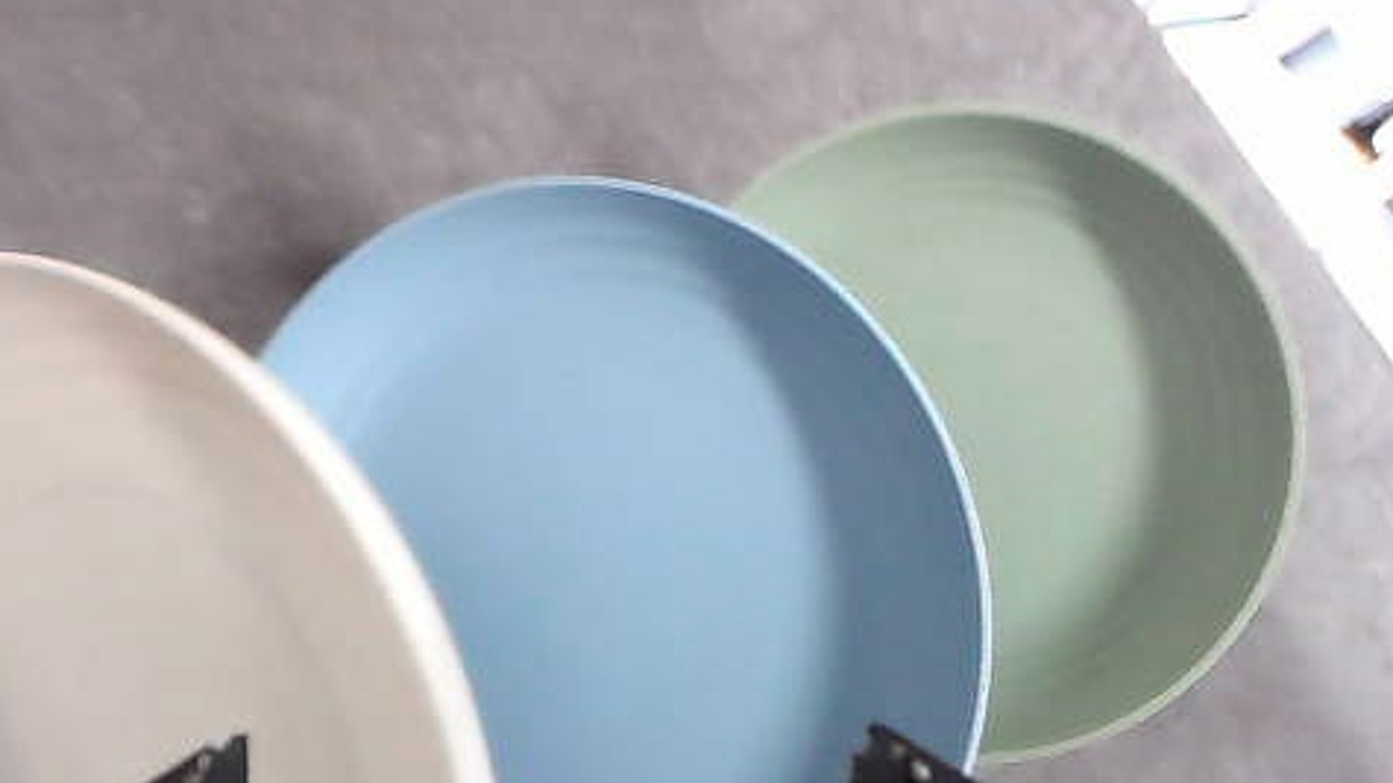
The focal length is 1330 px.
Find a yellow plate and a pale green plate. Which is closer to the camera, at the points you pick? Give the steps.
Yellow plate: at (36, 681), depth ≈ 26.5 cm
Pale green plate: at (1063, 391), depth ≈ 41.0 cm
Depths: 26.5 < 41.0
Answer: yellow plate
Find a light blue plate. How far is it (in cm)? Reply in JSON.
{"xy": [678, 593], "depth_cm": 32.4}
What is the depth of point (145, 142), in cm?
45.9
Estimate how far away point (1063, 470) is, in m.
0.412
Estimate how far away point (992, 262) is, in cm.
41.4
